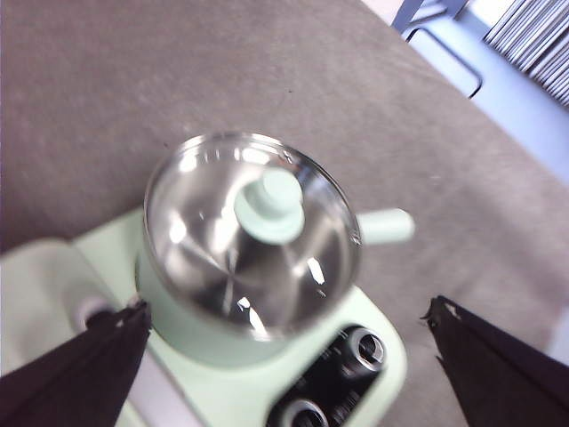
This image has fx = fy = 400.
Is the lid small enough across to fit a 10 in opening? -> Yes.
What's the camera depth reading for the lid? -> Around 10.2 in.
